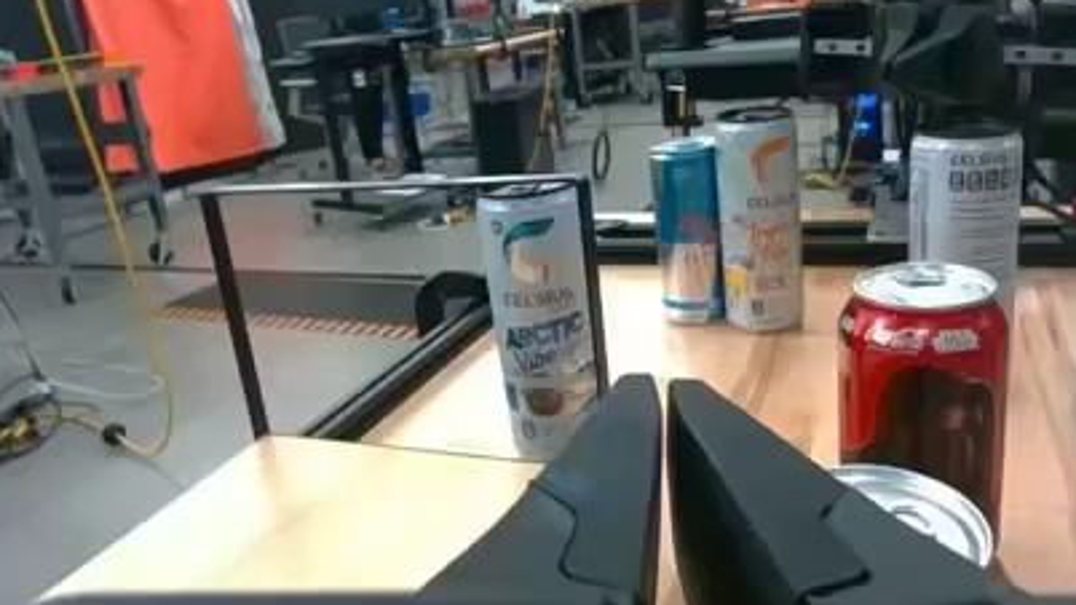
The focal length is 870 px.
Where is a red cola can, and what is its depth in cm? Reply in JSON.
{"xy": [924, 330], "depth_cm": 32.1}
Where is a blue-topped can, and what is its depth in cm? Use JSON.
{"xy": [686, 159], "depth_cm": 61.7}
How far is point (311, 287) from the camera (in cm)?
369.5
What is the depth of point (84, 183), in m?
4.540
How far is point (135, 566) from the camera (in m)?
0.359
